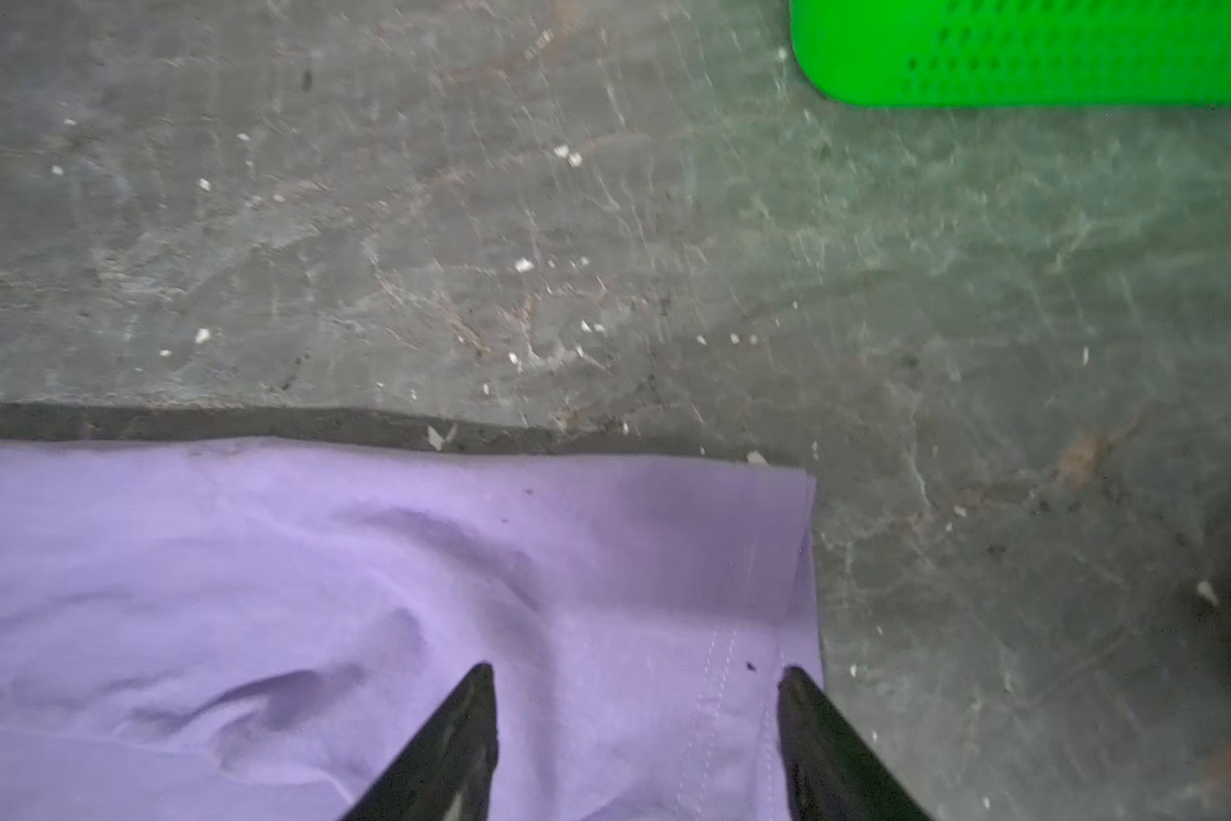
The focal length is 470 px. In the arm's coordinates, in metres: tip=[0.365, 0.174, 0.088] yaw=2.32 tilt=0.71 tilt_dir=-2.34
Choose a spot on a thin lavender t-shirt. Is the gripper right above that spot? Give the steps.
Thin lavender t-shirt: pixel (258, 597)
Going straight down, the gripper lands at: (647, 624)
Gap right in the image ≈ -0.142 m
Gap up in the image ≈ 0.009 m
Image right, in the arm's axes = (cos(yaw), sin(yaw)) = (cos(2.32), sin(2.32)) = (-0.681, 0.732)
Image up, in the arm's axes = (-sin(yaw), cos(yaw)) = (-0.732, -0.681)
Move = gap right × image right + gap up × image up = -0.142 × (-0.681, 0.732) + 0.009 × (-0.732, -0.681) = (0.090, -0.110) m
New position = tip + move = (0.365, 0.174) + (0.090, -0.110) = (0.455, 0.064) m
Length of the move = √(0.090² + (-0.110)²) = 0.142 m
Lined up (within 0.02 m)? 0.142 ≥ 0.02, so no
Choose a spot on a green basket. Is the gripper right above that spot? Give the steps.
Green basket: pixel (903, 54)
Going straight down, the gripper lands at: (647, 624)
Gap right in the image ≈ 0.095 m
Gap up in the image ≈ 0.186 m
Image right, in the arm's axes = (cos(yaw), sin(yaw)) = (cos(2.32), sin(2.32)) = (-0.681, 0.732)
Image up, in the arm's axes = (-sin(yaw), cos(yaw)) = (-0.732, -0.681)
Move = gap right × image right + gap up × image up = 0.095 × (-0.681, 0.732) + 0.186 × (-0.732, -0.681) = (-0.201, -0.057) m
New position = tip + move = (0.365, 0.174) + (-0.201, -0.057) = (0.164, 0.117) m
Length of the move = √((-0.201)² + (-0.057)²) = 0.209 m
Lined up (within 0.02 m)? 0.209 ≥ 0.02, so no
